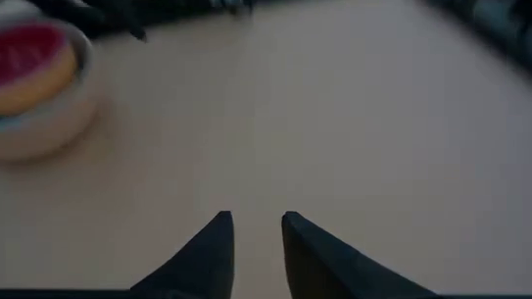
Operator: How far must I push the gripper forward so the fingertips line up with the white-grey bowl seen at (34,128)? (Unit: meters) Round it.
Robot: 0.18 m along the approach axis.
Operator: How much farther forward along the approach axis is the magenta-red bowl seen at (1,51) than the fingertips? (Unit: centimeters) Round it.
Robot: Something like 27 cm.
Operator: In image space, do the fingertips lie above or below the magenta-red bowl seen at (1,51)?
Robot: The fingertips appear below the magenta-red bowl seen at (1,51) in the camera image.
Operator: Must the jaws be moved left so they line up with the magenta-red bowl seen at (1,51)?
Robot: yes
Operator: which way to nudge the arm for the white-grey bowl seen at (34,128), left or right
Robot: I'd say left.
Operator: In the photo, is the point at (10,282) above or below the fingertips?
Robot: In the photo, the point at (10,282) is below the fingertips.
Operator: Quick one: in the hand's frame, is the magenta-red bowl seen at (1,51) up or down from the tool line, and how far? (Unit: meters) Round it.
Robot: Shift 0.05 m up.
